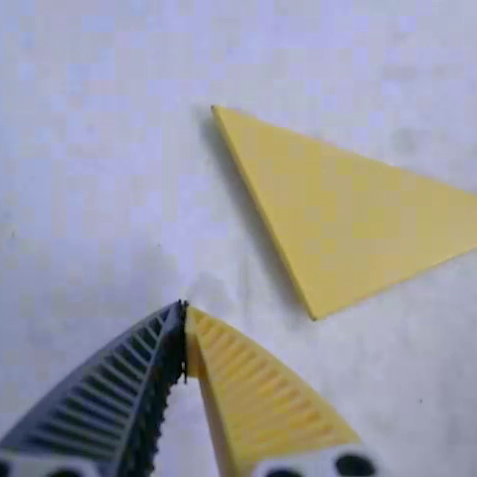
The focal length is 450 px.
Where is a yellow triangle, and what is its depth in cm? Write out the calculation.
Location: (356, 224)
Opposite edges: (317, 317), (371, 160)
Apparent size = √((371 − 317)² + (317 − 160)²) = 166 px
Actual size ≈ 4.7 cm
Distance = focal length × actual size / apparent size = 450 × 4.7 / 166 = 12.7 cm
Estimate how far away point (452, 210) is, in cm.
12.9
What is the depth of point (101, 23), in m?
0.138
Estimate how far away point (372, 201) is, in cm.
12.8
